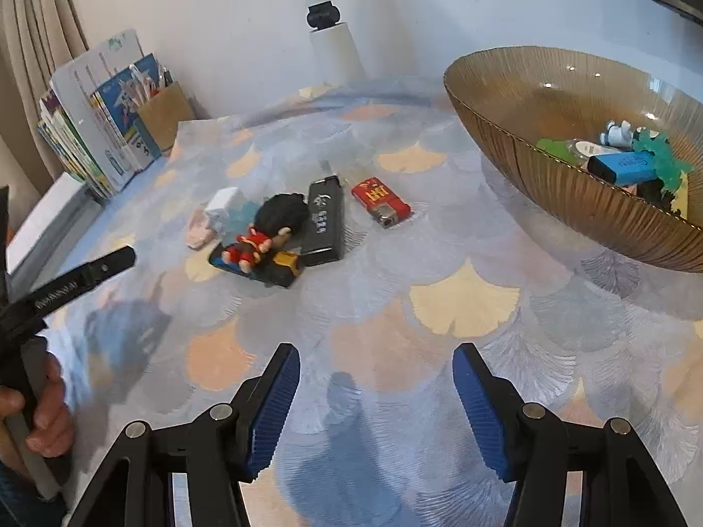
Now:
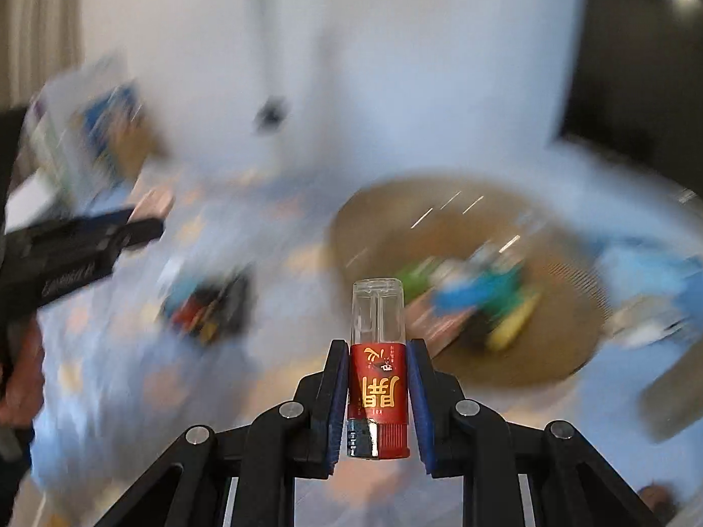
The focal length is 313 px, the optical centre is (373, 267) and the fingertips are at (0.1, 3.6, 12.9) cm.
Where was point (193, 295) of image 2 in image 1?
[254, 223]
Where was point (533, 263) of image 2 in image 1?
[675, 137]
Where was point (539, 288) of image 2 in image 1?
[689, 163]
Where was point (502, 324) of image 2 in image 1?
[675, 195]
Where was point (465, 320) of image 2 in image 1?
[635, 193]
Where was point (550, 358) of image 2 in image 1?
out of view
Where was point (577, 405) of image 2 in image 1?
out of view
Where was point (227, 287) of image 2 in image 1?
[303, 204]
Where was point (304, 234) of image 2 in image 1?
[398, 128]
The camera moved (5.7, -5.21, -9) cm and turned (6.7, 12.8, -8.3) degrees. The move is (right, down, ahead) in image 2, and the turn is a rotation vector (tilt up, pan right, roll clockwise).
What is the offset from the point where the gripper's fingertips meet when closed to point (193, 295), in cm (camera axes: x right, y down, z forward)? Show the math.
Same point in image 1: (254, 223)
Lens distortion: too large to triangulate
Depth by eye ≈ 27.4 cm
Right of the camera ≈ -17.9 cm
Down from the camera ≈ 2.8 cm
Offset = (right, down, depth) - fingertips = (-17.9, 2.8, 27.4) - (0.1, 3.6, 12.9) = (-18.0, -0.8, 14.5) cm
Between the fingers? no
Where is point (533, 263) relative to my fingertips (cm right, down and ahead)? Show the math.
Same point in image 1: (675, 137)
Lens distortion: too large to triangulate
Depth by eye ≈ 31.6 cm
Right of the camera ≈ 17.8 cm
Down from the camera ≈ -0.4 cm
Offset = (right, down, depth) - fingertips = (17.8, -0.4, 31.6) - (0.1, 3.6, 12.9) = (17.7, -4.0, 18.7) cm
Between the fingers? no
